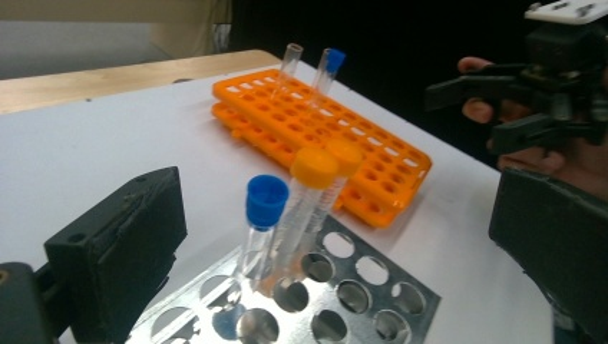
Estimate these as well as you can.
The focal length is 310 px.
depth check: moving the orange rack at (264, 111) to the blue cap at (267, 188), does it go closer to the camera or farther from it?
a: farther b: closer
b
Is the orange rack at (264, 111) farther from or closer to the camera than the orange cap at (313, 169)? State which.
a: closer b: farther
b
Quick check: is the blue cap at (267, 188) less than 3 centimeters wide?
a: No b: Yes
b
For reaching the blue cap at (267, 188), does the orange rack at (264, 111) go up or down in the picture?
a: up b: down
b
Would the orange cap at (313, 169) turn out narrow enough for fingers spreading to 3.5 centimeters?
a: No b: Yes
b
